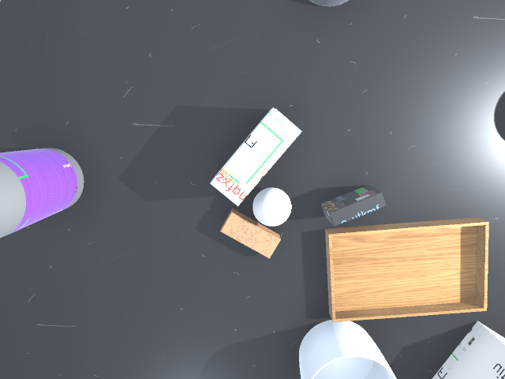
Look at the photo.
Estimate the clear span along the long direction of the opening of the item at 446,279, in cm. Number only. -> 16.0
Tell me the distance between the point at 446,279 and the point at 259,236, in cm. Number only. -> 21.5
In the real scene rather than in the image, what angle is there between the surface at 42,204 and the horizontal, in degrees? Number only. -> 90
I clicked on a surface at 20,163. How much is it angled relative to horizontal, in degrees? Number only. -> 90
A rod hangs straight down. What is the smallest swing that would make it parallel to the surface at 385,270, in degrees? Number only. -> 90
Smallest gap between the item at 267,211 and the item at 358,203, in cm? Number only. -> 3.4
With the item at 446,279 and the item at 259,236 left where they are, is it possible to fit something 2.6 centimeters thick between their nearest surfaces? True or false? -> true
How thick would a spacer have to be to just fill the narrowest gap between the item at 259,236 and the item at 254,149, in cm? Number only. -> 1.7
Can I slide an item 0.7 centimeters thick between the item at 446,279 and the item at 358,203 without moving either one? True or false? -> true
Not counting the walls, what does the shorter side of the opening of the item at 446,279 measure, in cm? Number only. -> 9.3
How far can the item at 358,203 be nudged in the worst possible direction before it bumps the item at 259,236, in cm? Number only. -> 5.4
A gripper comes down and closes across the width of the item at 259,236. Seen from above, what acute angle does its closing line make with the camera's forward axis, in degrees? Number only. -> 30
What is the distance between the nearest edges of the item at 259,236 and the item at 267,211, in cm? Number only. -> 0.6
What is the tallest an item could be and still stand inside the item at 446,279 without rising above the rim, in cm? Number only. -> 1.7
